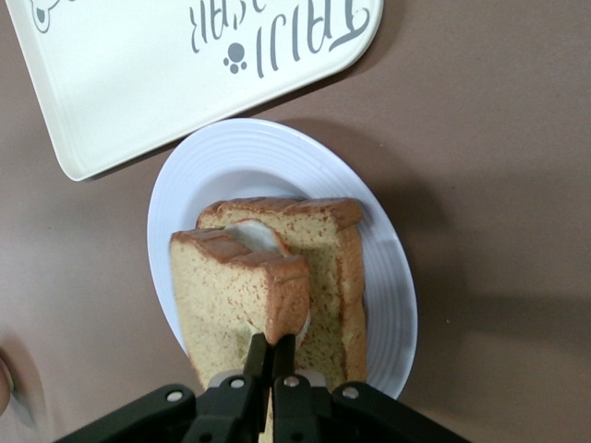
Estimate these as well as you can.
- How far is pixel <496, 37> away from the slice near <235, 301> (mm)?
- 170 millimeters
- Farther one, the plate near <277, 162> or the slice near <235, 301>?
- the plate
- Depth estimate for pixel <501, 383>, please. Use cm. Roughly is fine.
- 20 centimeters
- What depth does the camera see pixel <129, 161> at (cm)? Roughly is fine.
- 34 centimeters
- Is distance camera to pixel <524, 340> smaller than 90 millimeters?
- nope
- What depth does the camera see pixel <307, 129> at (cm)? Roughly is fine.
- 23 centimeters
